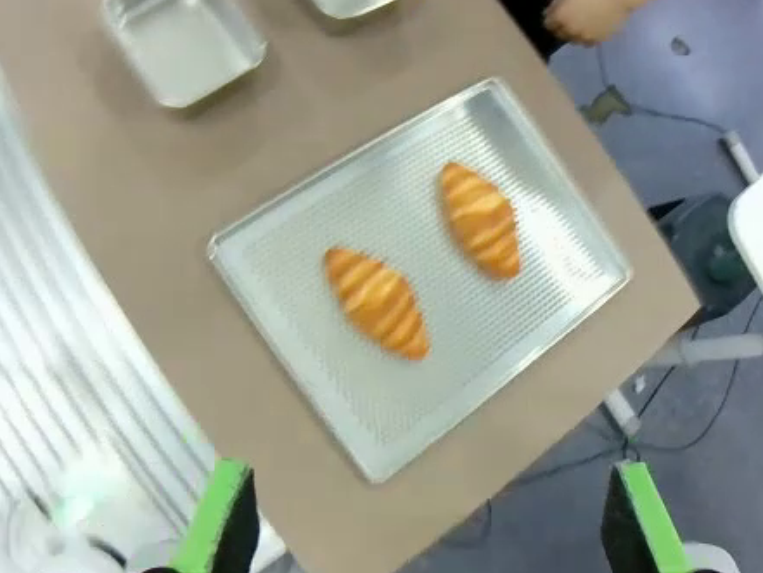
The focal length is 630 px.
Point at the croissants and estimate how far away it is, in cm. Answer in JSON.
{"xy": [379, 300], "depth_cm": 61.6}
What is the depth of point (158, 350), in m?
0.59
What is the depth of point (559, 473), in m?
1.68
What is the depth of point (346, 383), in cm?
64.0
